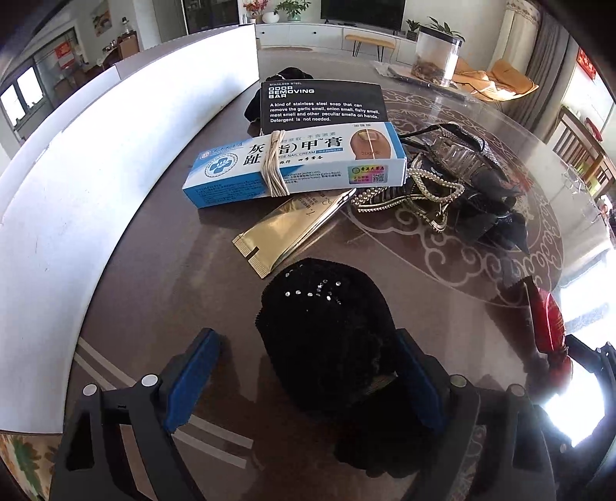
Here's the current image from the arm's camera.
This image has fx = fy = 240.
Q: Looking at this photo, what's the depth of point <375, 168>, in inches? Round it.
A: 5
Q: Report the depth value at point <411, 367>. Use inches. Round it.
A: 3
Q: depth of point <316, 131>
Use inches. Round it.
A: 5
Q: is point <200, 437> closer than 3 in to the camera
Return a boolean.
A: False
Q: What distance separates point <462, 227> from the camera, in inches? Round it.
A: 6
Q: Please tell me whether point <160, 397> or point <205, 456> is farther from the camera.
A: point <205, 456>
